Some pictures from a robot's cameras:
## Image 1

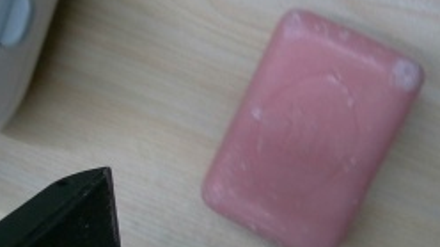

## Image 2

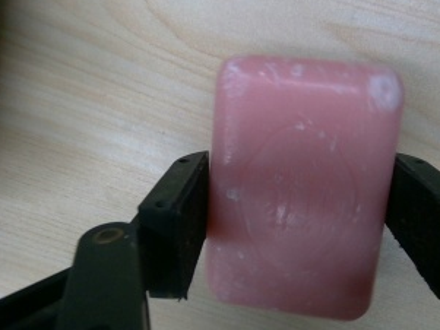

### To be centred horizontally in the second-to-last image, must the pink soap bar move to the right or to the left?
left

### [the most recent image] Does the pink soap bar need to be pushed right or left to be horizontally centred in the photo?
left

